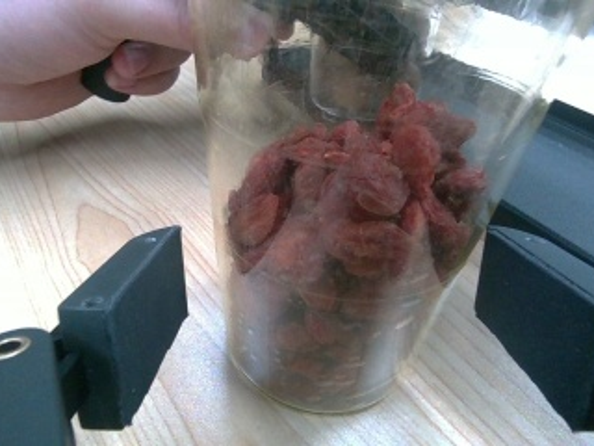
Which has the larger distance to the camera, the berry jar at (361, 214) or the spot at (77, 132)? The spot at (77, 132)
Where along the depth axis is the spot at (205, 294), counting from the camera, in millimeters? 164 millimeters
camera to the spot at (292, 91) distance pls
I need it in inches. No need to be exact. 3 inches
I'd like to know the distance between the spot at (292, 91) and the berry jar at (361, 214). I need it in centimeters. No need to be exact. 3 centimeters
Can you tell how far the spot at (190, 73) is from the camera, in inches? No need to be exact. 12 inches
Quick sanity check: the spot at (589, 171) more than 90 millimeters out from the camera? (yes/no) Yes
